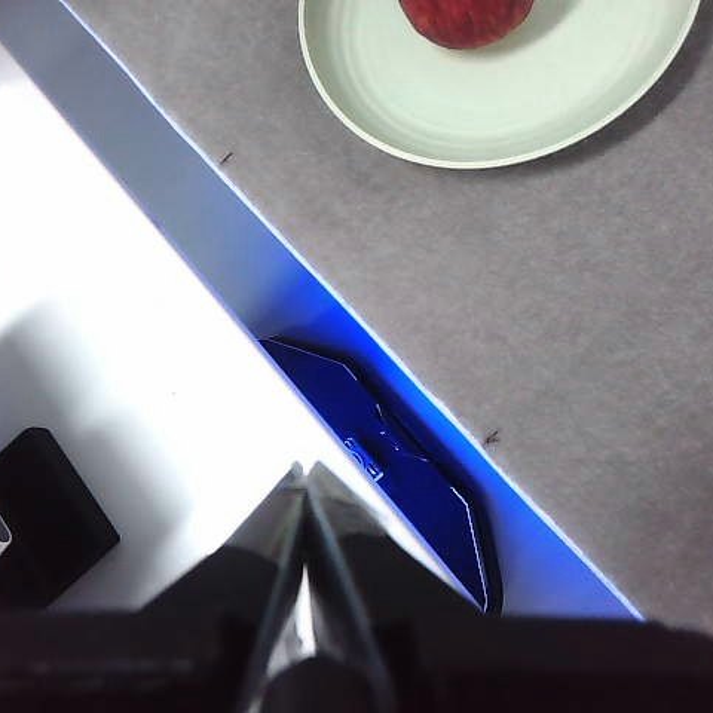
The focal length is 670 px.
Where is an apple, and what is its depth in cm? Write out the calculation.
Location: (452, 23)
Endpoints: (412, 24), (519, 24)
Size in the image = 519 - 412 = 107 px
Real size ≈ 5.3 cm
Distance = focal length * real size / size in the image = 670 * 5.3 / 107 = 33.2 cm
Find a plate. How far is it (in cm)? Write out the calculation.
Location: (514, 100)
Endpoints: (315, 84), (652, 84)
Size in the image = 652 - 315 = 337 px
Real size ≈ 16.7 cm
Distance = focal length * real size / size in the image = 670 * 16.7 / 337 = 33.2 cm
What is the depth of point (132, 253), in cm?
39.6
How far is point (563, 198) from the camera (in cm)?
33.7
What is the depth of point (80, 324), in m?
0.40
